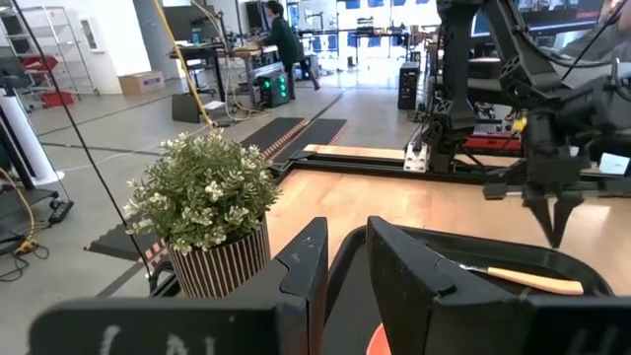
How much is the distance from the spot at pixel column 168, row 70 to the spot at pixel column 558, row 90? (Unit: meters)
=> approximately 6.175 m
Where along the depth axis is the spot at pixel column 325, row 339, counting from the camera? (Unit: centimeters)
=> approximately 38.4 cm
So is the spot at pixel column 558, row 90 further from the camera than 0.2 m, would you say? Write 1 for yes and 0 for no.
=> 1
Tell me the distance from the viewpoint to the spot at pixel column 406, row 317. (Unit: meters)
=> approximately 0.070 m
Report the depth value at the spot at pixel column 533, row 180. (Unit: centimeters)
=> approximately 47.4 cm
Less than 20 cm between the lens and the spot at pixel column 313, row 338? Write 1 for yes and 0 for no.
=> 1
